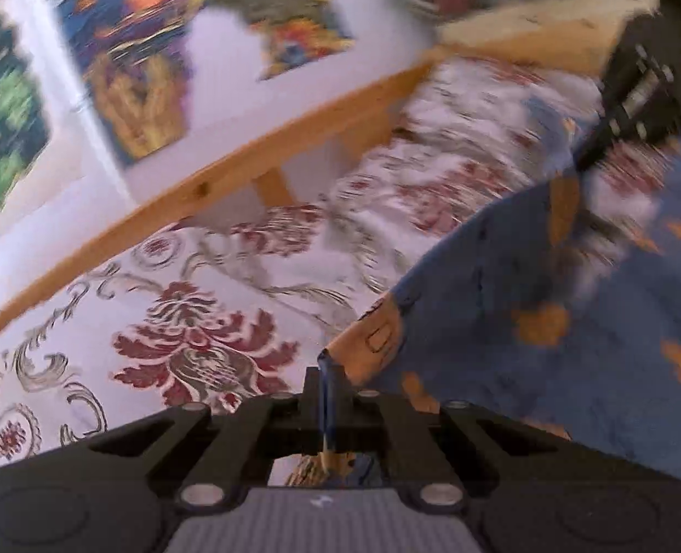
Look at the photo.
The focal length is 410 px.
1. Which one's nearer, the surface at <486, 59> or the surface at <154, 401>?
Looks like the surface at <154, 401>.
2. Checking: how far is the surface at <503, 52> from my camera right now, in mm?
The surface at <503, 52> sits about 709 mm away.
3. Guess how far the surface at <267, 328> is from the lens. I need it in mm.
About 373 mm.
